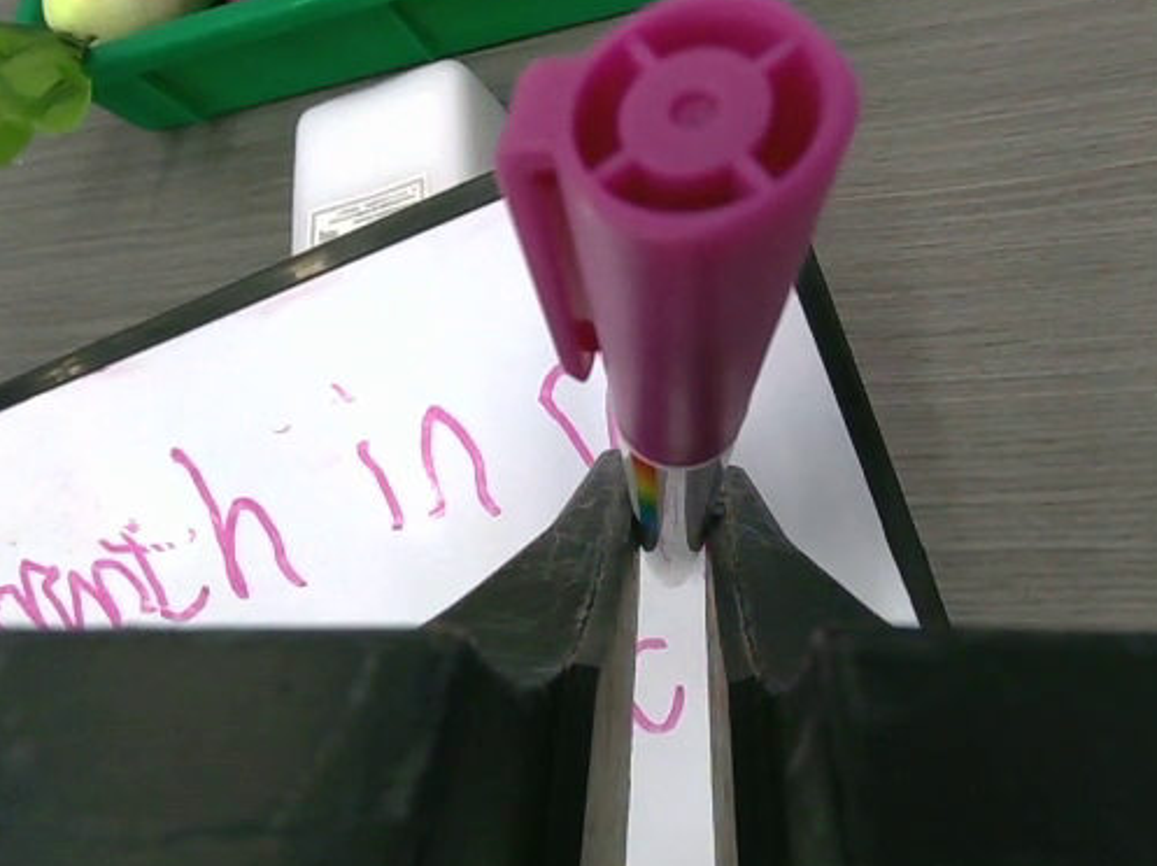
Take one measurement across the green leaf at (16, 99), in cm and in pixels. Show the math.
Physical size: about 5.2 cm
Edges: (16, 26), (16, 159)
Size in pixels = 159 - 26 = 133 px
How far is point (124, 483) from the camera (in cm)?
20.5
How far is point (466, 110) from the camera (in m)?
0.32
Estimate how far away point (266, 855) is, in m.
0.03
